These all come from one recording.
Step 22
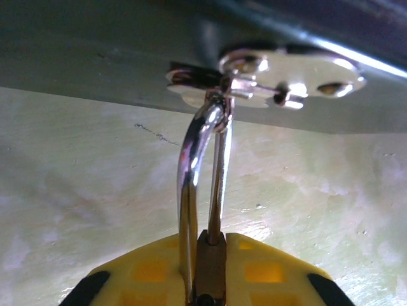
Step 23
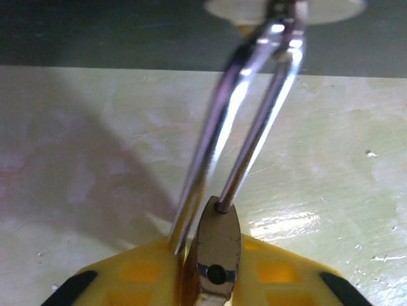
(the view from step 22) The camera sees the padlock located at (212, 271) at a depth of 7.2 centimetres.
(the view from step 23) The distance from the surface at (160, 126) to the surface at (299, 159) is 5.7 centimetres.
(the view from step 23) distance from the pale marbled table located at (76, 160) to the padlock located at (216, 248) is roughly 5.8 centimetres
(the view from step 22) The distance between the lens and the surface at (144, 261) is 7.0 centimetres.
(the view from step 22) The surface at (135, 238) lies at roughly 11.9 centimetres from the camera.
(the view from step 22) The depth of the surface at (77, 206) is 11.1 centimetres.
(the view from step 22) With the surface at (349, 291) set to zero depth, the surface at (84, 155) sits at -5.1 centimetres.
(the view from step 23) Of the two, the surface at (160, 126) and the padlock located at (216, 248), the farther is the surface at (160, 126).
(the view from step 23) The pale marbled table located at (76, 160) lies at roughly 8.9 centimetres from the camera.
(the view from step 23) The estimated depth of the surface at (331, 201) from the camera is 10.5 centimetres.
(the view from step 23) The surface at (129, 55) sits 8.8 centimetres from the camera.
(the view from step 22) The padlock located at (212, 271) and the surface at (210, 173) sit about 6.2 centimetres from each other.
